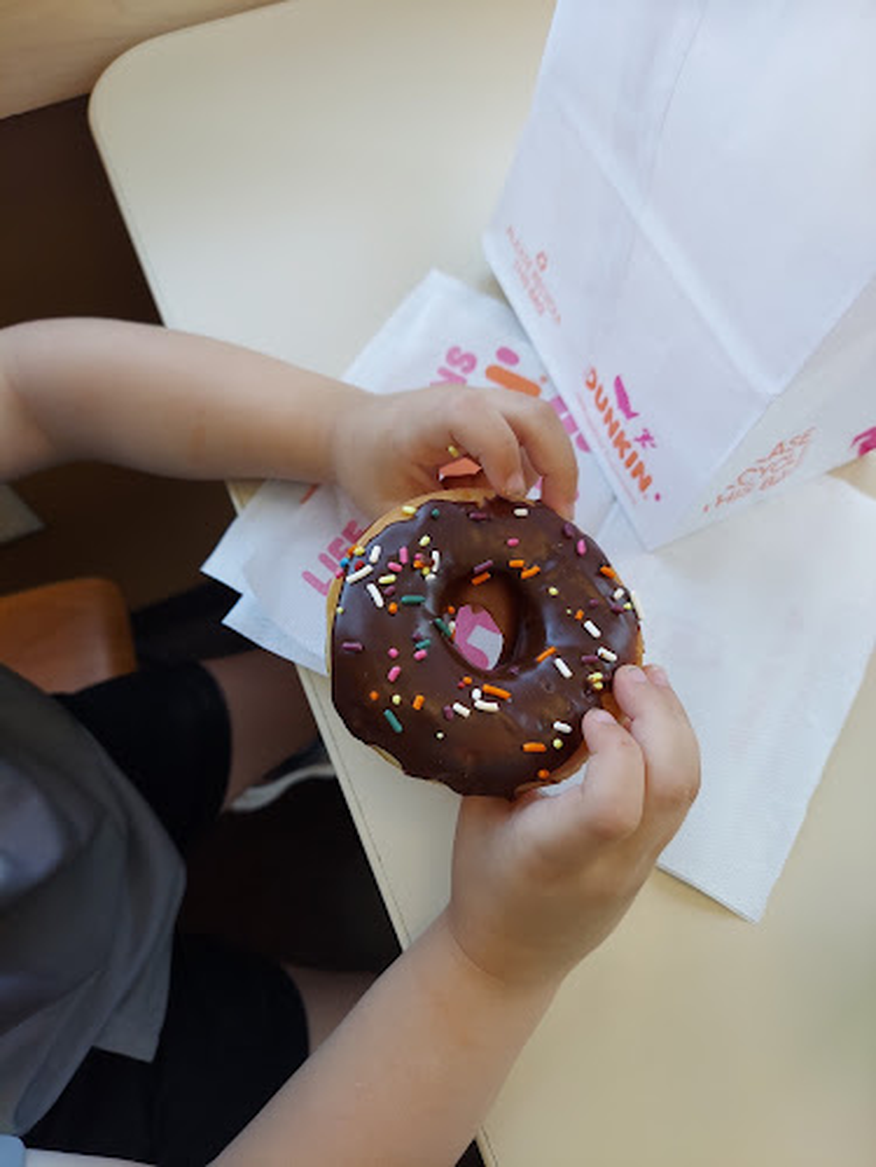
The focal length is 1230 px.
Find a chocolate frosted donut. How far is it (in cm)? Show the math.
Position in the image: (440, 680)
Opposite edges: (330, 605), (638, 661)
Size in pixels = √((638 - 330)² + (661 - 605)²) = 313 px
Actual size ≈ 8.8 cm
Depth = focal length · actual size / size in pixels = 1230 · 8.8 / 313 = 34.6 cm
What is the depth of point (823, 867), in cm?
38.6
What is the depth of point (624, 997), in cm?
37.2
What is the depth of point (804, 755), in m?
0.393
